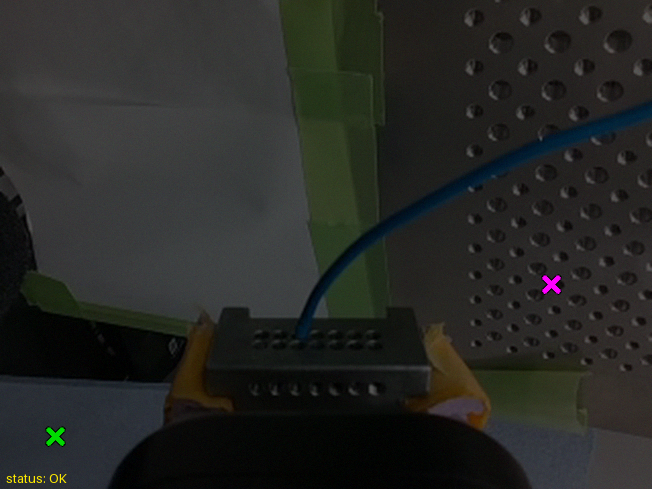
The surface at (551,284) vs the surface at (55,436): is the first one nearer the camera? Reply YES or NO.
YES
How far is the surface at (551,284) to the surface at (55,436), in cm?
About 42.0 cm apart.
